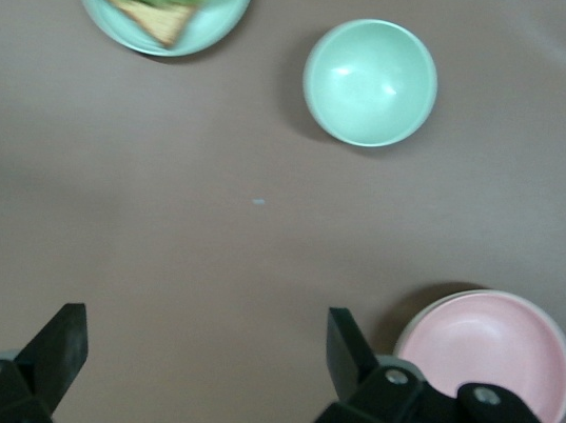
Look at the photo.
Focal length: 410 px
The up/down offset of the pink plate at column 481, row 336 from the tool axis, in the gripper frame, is 15 centimeters down.
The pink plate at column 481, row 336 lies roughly 44 centimeters from the fingertips.
